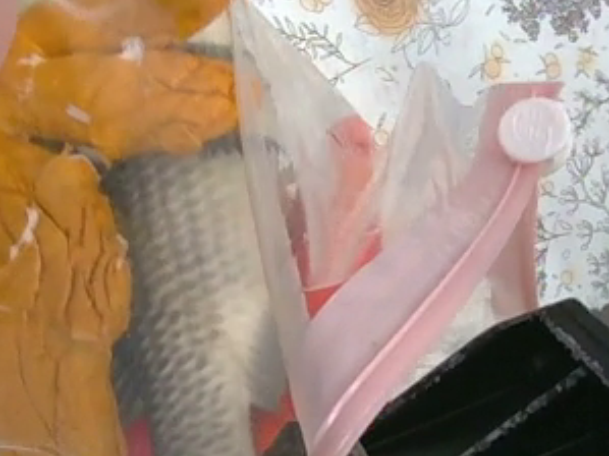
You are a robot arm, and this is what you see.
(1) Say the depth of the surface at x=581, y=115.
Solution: 0.538m
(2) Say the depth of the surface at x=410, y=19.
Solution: 0.482m
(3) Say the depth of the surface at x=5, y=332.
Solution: 0.186m
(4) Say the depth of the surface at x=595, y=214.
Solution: 0.535m
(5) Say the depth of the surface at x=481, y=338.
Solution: 0.182m
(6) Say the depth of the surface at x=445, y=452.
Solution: 0.173m
